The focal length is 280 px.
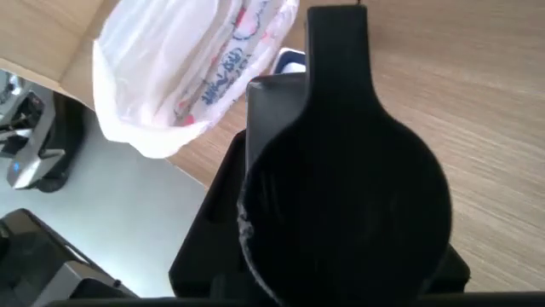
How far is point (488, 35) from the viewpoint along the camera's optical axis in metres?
0.316

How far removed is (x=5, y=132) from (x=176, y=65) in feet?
6.079

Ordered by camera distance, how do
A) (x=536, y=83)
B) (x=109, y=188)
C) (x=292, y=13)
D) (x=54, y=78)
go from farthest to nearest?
(x=109, y=188) → (x=54, y=78) → (x=292, y=13) → (x=536, y=83)

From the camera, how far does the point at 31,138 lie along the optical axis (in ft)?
5.439

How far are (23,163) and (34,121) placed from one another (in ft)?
0.870

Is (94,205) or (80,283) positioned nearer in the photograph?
(80,283)

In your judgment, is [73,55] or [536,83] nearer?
[536,83]

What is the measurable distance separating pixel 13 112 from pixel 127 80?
1.874 meters

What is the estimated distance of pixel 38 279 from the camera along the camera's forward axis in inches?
16.53

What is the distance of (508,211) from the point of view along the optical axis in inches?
10.46

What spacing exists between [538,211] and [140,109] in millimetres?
516

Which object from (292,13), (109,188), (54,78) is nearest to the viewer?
(292,13)

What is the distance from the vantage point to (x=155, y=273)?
128.4cm

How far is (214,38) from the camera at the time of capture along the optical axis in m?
0.470

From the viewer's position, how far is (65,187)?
1.721 m

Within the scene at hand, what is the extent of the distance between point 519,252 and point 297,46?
350 millimetres

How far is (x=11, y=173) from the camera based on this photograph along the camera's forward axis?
163.4 centimetres

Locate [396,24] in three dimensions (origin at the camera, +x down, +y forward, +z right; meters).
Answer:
(-0.169, 0.362, 0.164)

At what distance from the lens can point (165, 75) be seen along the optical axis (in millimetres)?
463

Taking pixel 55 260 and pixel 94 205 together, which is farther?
pixel 94 205

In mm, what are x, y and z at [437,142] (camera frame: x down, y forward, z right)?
(-10, 306, 184)

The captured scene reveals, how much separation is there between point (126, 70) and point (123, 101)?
0.045 metres

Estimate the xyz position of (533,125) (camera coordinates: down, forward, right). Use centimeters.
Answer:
(-2.7, 27.6, 26.4)
